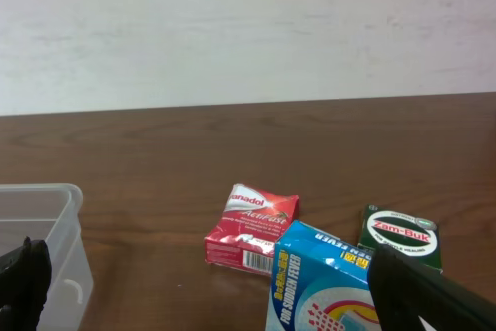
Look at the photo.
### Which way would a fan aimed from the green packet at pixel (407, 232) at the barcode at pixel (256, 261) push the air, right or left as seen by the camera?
left

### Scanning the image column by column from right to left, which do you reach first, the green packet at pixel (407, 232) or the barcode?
the green packet

